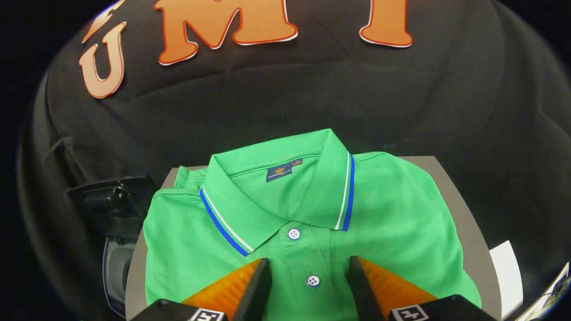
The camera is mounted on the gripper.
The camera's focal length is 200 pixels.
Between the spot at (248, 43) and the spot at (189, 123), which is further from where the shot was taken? The spot at (189, 123) is further.
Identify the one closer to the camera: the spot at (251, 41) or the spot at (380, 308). The nearer one is the spot at (380, 308).
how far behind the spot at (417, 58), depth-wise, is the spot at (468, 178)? Roughly 25.8cm.
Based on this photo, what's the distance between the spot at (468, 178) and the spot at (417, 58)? About 73.5cm, straight-line.
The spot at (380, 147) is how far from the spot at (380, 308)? That's roughly 67.2cm.
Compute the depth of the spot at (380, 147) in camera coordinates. 64.8cm, roughly.
